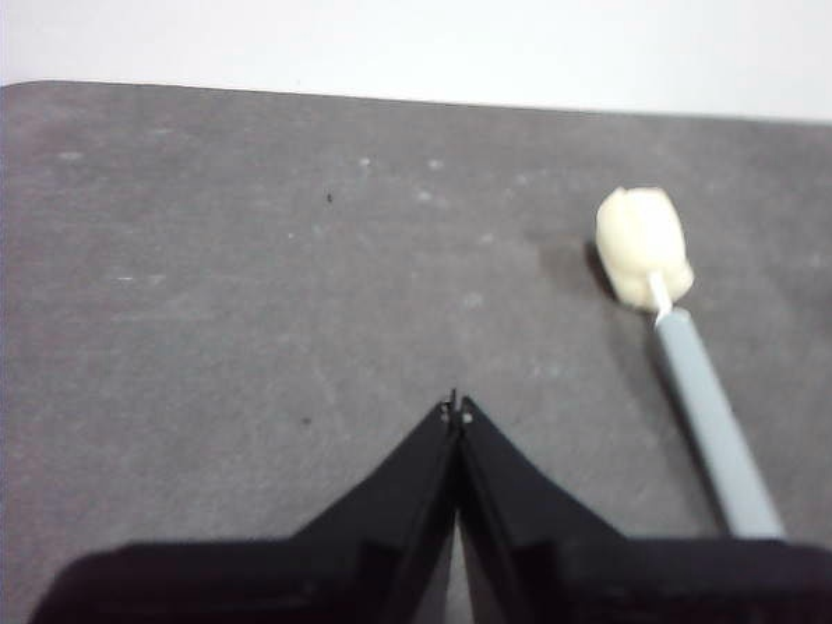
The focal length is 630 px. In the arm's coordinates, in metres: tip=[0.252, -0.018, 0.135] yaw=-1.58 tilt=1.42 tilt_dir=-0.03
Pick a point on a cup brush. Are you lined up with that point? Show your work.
Cup brush: pixel (684, 344)
Spot straight below the gripper: below the image
Gap right in the image ≈ 0.132 m
Gap up in the image ≈ 0.177 m
Image right, in the arm's axes = (cos(yaw), sin(yaw)) = (cos(-1.58), sin(-1.58)) = (-0.009, -1.000)
Image up, in the arm's axes = (-sin(yaw), cos(yaw)) = (1.000, -0.009)
Move = gap right × image right + gap up × image up = 0.132 × (-0.009, -1.000) + 0.177 × (1.000, -0.009) = (0.176, -0.134) m
New position = tip + move = (0.252, -0.018) + (0.176, -0.134) = (0.428, -0.152) m
Length of the move = √(0.176² + (-0.134)²) = 0.221 m
Lined up (within 0.02 m)? 0.221 ≥ 0.02, so no
